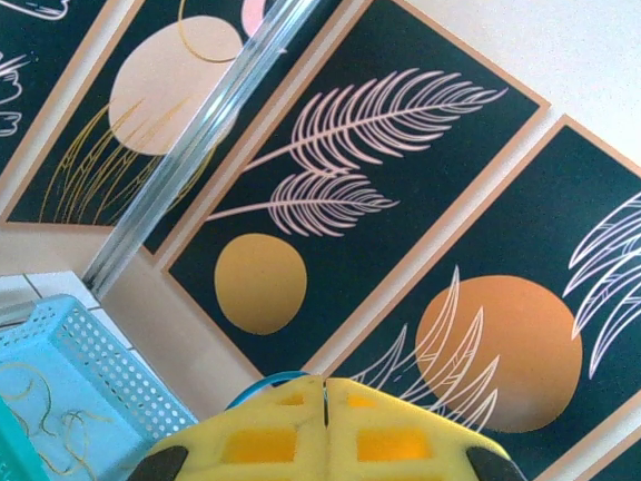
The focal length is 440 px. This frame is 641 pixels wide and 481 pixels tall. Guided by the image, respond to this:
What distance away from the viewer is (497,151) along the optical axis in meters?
0.639

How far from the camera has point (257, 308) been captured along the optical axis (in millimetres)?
769

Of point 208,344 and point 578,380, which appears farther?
point 208,344

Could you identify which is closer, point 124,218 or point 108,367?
point 108,367

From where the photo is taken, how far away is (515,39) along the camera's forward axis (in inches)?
24.73

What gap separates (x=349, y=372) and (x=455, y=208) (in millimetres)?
309

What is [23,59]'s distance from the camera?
1.573ft

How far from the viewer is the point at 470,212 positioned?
2.145ft

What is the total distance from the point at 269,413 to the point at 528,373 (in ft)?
2.154

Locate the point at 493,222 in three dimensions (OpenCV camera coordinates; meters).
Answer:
(0.252, -0.027, 0.643)

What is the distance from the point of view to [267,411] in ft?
0.246

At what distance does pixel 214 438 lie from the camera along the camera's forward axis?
0.067 meters

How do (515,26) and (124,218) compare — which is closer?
(515,26)

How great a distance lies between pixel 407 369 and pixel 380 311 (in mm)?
99

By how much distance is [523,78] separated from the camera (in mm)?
626

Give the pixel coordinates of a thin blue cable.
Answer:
(262, 385)

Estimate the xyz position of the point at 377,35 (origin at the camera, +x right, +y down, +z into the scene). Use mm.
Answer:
(90, -324, 693)

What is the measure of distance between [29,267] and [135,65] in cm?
38.8
